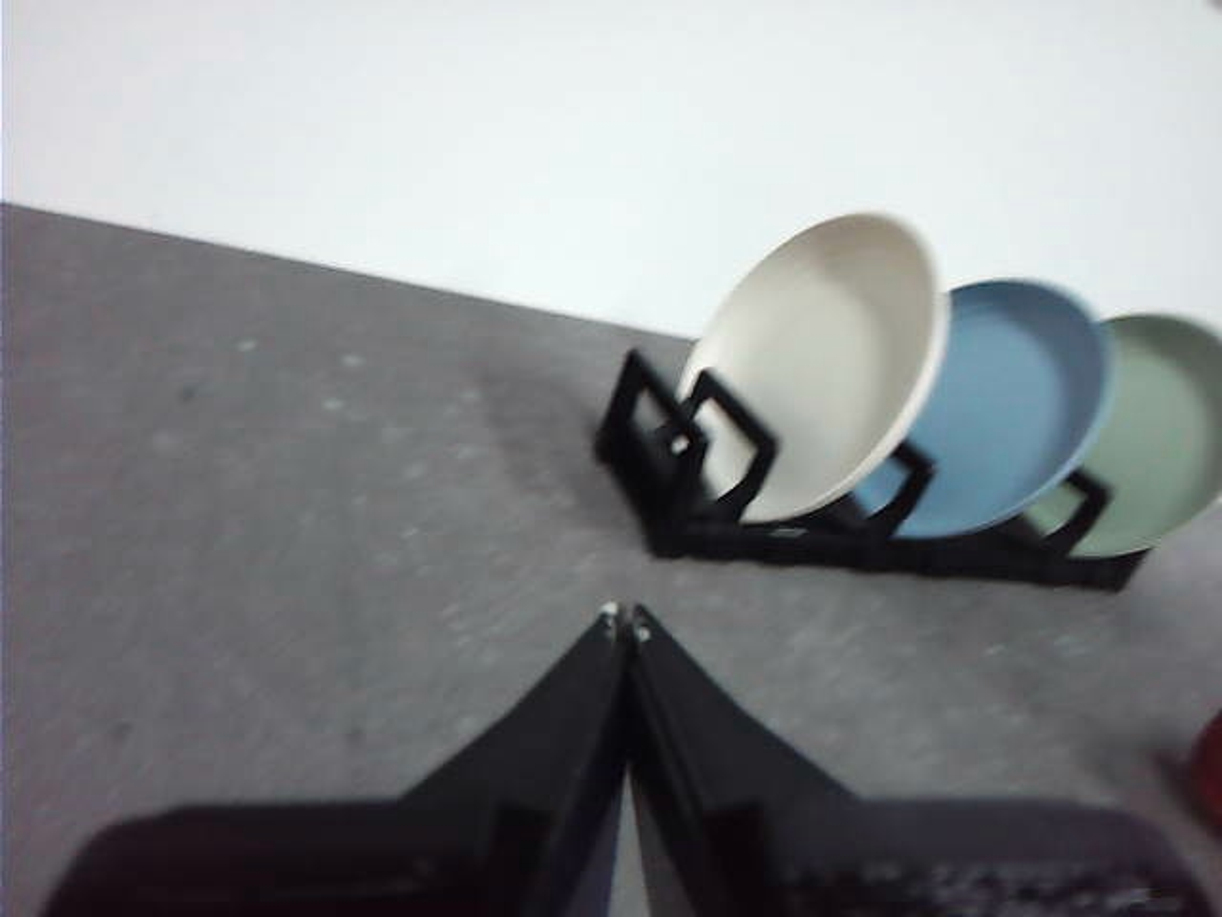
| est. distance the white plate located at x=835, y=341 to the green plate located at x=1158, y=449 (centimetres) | 27.0 |
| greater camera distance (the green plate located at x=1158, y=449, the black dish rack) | green plate |
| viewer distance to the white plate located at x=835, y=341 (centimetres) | 54.9 |
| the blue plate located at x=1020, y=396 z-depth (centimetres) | 56.7 |
